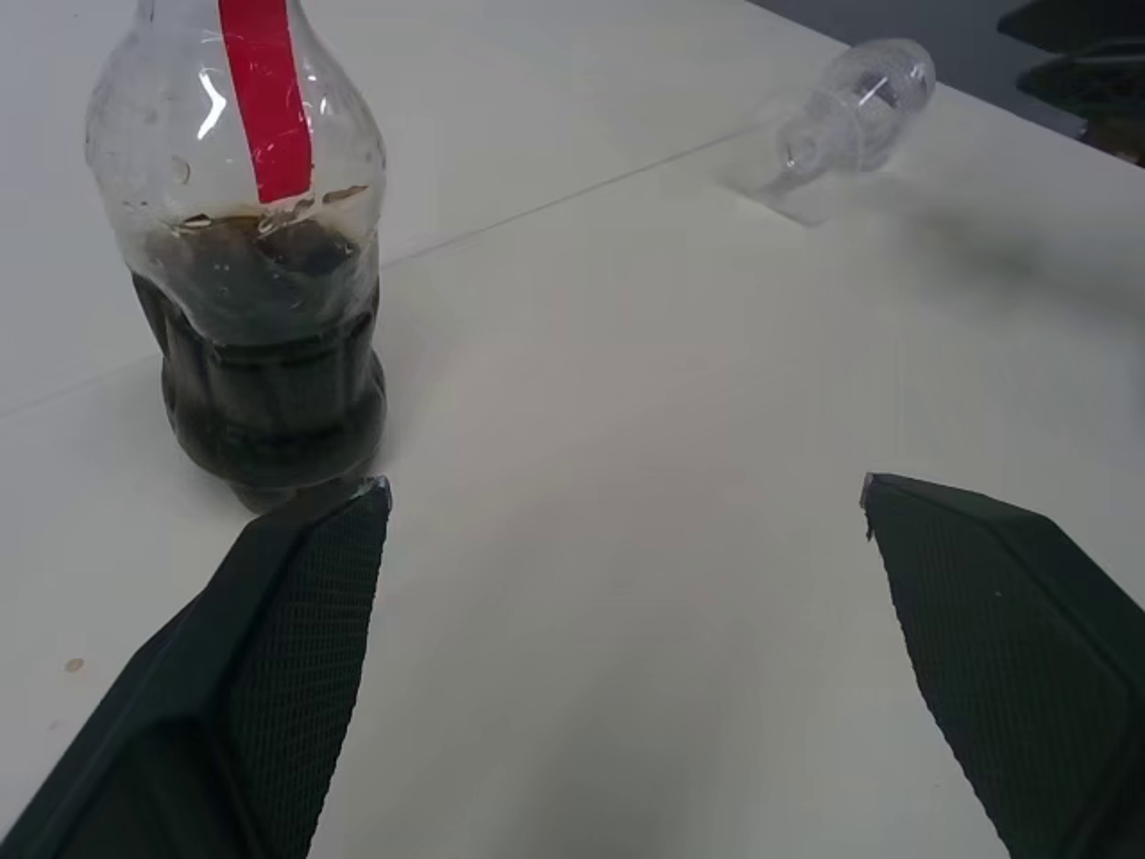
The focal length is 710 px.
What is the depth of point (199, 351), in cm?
16.7
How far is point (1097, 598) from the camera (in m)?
0.065
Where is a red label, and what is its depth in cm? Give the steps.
Pixel: (256, 27)
Edge pixels: (238, 102), (300, 91)
Apparent size = √((300 - 238)² + (102 - 91)²) = 63 px
Real size ≈ 1.2 cm
Depth = focal length · real size / apparent size = 710 · 1.2 / 63 = 13.5 cm
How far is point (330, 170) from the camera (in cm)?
15.6
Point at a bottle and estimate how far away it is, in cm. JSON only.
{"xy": [237, 153], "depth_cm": 14.5}
